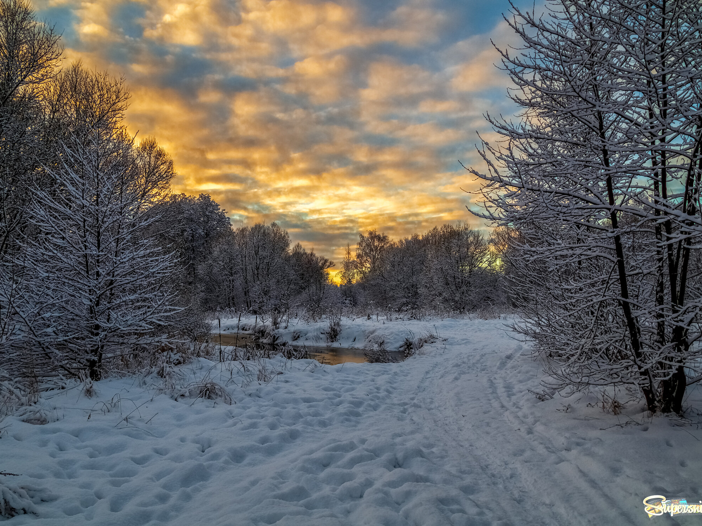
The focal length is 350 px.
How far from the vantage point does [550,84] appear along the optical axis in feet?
15.1

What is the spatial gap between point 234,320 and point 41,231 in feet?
67.5

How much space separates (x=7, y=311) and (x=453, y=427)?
25.6 feet

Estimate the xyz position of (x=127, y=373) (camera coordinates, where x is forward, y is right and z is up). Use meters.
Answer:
(6.47, -4.31, -2.13)

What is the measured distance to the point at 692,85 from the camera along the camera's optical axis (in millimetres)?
3583

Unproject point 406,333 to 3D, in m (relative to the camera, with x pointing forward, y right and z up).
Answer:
(16.68, 2.61, -3.40)

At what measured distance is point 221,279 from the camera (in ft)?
126

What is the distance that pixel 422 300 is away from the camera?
36.1 meters

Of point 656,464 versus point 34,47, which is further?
point 34,47

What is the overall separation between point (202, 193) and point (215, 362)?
3050 centimetres

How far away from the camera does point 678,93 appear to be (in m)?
4.17

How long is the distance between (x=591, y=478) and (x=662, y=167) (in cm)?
326

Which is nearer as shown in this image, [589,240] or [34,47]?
[589,240]

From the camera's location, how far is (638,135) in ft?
13.2

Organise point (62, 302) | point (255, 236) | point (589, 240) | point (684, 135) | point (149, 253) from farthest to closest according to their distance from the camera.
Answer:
point (255, 236), point (149, 253), point (62, 302), point (589, 240), point (684, 135)

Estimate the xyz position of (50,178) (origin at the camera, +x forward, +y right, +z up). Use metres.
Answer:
(9.39, -8.50, 2.37)

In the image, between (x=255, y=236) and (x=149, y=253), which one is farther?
(x=255, y=236)

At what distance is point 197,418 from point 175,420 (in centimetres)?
29

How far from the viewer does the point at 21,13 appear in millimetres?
8716

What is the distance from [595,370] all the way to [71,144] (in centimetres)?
1349

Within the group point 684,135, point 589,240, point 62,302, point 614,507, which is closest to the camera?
point 614,507

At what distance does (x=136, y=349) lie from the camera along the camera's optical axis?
6961 millimetres

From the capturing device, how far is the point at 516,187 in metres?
4.20
